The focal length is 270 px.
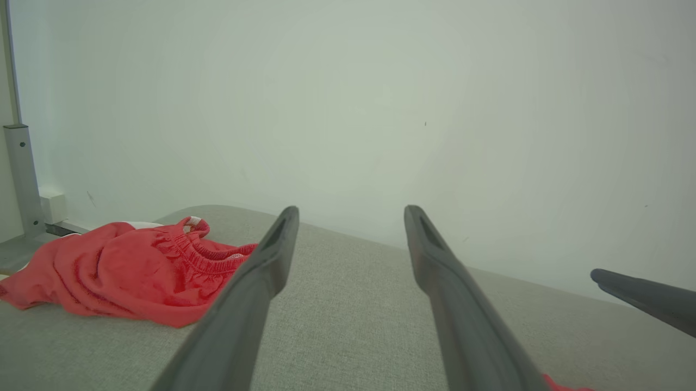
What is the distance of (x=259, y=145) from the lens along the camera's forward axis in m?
0.649

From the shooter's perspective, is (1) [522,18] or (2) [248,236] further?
(1) [522,18]

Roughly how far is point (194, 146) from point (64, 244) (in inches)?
16.81

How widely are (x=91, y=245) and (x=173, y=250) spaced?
98 millimetres

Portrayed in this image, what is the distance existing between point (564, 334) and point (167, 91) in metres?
0.935

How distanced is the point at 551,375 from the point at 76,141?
3.758ft

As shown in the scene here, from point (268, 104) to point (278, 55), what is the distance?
0.361 ft

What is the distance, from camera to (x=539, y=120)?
1.862ft

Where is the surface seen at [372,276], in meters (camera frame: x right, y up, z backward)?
(0.035, -0.103, -0.394)

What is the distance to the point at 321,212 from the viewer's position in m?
0.680

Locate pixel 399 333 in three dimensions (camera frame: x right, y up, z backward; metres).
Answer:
(0.058, -0.145, -0.300)

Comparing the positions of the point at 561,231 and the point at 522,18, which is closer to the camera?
the point at 522,18

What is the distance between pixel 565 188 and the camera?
0.601m

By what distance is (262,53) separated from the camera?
1.931ft

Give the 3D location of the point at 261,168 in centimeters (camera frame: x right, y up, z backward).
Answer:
(-22.0, 10.0, -66.4)

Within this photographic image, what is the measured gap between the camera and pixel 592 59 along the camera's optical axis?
524mm

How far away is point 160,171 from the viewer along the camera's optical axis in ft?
2.290

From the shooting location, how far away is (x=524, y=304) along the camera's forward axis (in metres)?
0.416

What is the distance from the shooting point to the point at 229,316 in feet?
0.202

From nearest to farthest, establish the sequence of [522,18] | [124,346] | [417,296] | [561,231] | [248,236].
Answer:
[124,346]
[417,296]
[248,236]
[522,18]
[561,231]

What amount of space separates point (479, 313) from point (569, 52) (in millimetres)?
722

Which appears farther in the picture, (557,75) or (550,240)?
(550,240)

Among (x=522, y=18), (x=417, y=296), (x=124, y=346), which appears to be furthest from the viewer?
(x=522, y=18)
